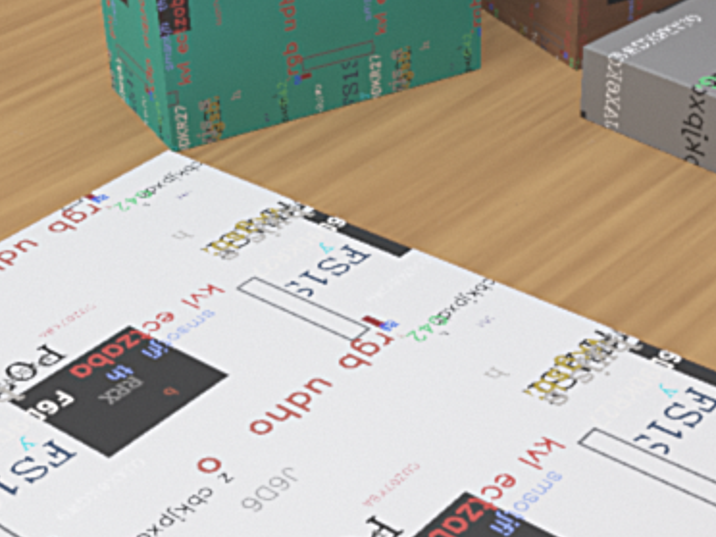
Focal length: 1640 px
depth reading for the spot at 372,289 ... 0.48 metres.
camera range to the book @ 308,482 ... 0.40 metres.
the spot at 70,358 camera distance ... 0.45 metres.
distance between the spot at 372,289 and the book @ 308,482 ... 0.09 metres.
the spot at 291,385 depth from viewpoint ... 0.44 metres.
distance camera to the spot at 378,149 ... 0.57 metres.
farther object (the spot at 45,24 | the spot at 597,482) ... The spot at 45,24.
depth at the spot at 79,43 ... 0.65 metres.
